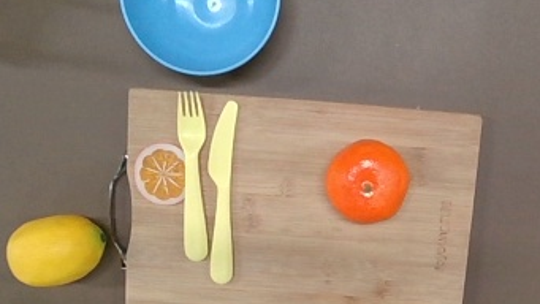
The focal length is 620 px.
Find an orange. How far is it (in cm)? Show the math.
Location: (369, 173)
Edge pixels: (348, 218), (385, 145)
Apparent span = sqrt((385 - 348)**2 + (218 - 145)**2) = 82 px
Actual span ~ 7.2 cm
Distance from the camera = focal length * actual span / apparent span = 620 * 7.2 / 82 = 54.4 cm
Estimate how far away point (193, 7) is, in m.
0.553
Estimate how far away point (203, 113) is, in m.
0.567
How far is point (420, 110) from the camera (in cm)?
57.8
